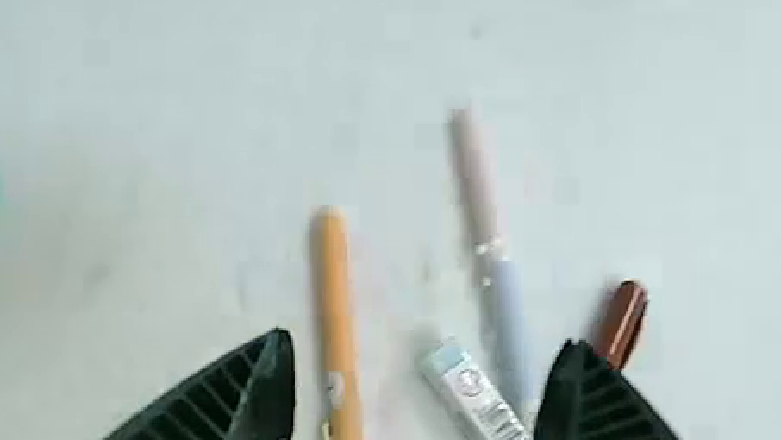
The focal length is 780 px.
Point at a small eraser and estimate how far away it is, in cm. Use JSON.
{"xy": [483, 416], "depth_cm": 29.8}
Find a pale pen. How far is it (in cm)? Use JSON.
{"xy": [487, 252], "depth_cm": 33.5}
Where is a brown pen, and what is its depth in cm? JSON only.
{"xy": [619, 325], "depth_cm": 32.9}
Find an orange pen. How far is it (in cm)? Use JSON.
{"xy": [340, 382], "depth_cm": 30.1}
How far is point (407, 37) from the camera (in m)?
0.366
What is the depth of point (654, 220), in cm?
35.4
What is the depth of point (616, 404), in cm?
11.1
